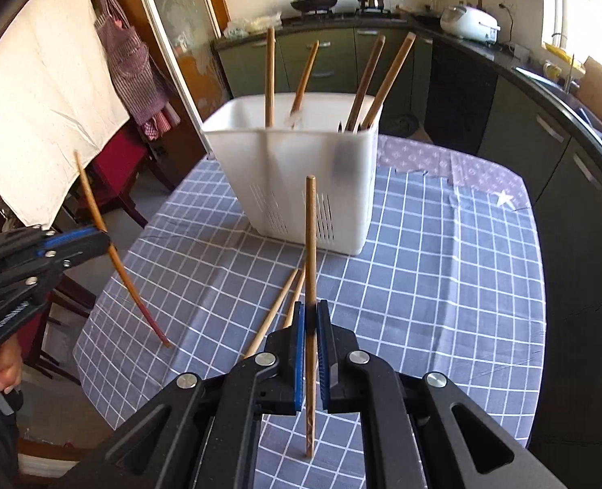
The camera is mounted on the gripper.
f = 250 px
Q1. Looking at this photo, what's the depth of point (473, 250) in cm? Reply in plain English.
A1. Looking through the camera, point (473, 250) is about 24.8 centimeters away.

Q2. Between point (475, 323) and point (226, 233), which is further from where the shot was taken? Reply in plain English.
A2. Between point (226, 233) and point (475, 323), the more distant from the lens is point (226, 233).

Q3. Between point (262, 363) and point (348, 415), which is further from where the shot was taken? Reply in plain English.
A3. Checking point (348, 415) against point (262, 363), the farther from the camera turns out to be point (348, 415).

Q4. In this image, is point (142, 285) over 50 centimeters away from the camera? Return a boolean.
A4. False

Q5. How far does point (215, 168) lie from the point of view of this shot in cm? Reply in plain English.
A5. The estimated depth of point (215, 168) from the camera is 42.1 centimeters.

Q6. How long would a straight line from point (226, 233) to point (142, 285) be in cm? Reply in plain English.
A6. Going straight from point (226, 233) to point (142, 285) covers 15.0 centimeters.

